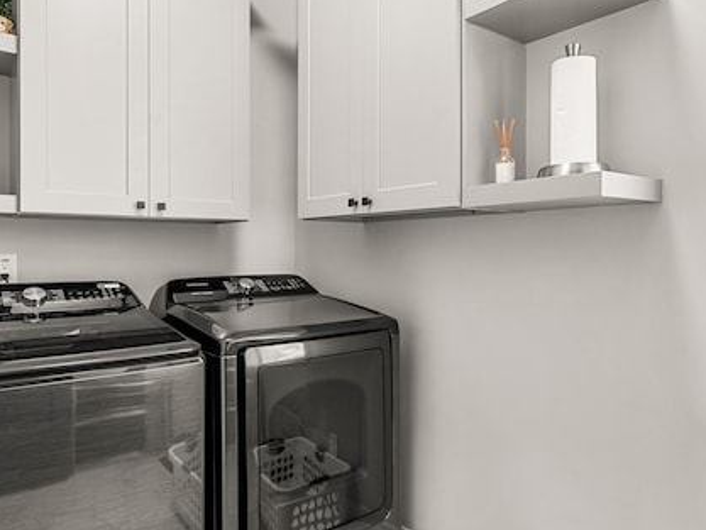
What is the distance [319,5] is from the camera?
2.18 m

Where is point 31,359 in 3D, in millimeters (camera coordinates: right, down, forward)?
(-781, 230, 1447)

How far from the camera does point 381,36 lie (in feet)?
6.23

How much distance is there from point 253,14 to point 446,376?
5.81ft

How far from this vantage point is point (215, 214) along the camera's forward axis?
222 cm

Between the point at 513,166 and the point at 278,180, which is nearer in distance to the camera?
the point at 513,166

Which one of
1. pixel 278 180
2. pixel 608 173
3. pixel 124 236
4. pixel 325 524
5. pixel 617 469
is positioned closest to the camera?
pixel 608 173

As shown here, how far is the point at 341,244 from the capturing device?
253cm

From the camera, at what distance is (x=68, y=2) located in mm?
1902

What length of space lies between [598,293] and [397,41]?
0.98 meters

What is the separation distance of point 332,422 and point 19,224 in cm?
131

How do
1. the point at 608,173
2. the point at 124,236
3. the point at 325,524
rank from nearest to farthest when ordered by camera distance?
the point at 608,173, the point at 325,524, the point at 124,236

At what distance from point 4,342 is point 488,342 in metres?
1.39

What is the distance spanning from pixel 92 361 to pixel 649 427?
143 cm

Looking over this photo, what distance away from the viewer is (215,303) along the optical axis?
2112 mm

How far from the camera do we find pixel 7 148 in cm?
208

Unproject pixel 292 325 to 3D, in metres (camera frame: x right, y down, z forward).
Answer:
(-0.19, 0.19, 1.84)

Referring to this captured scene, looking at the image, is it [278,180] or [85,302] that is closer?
[85,302]

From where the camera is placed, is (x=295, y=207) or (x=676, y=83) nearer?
(x=676, y=83)

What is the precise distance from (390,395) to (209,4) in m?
1.58

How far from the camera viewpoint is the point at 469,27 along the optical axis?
164 centimetres

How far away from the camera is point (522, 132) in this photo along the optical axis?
5.85ft

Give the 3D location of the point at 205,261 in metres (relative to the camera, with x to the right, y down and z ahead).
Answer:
(-0.62, -0.01, 2.51)
